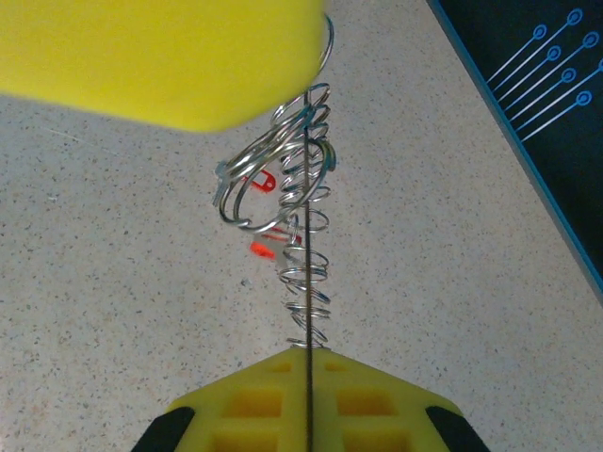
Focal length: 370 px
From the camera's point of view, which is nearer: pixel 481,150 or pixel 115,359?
pixel 115,359
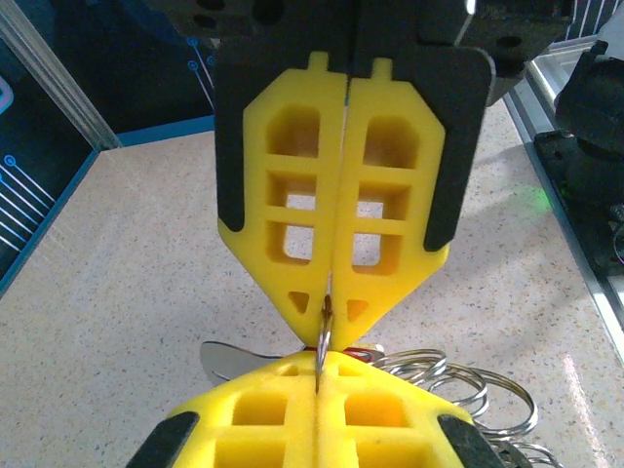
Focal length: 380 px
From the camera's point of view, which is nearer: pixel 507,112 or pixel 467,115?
pixel 467,115
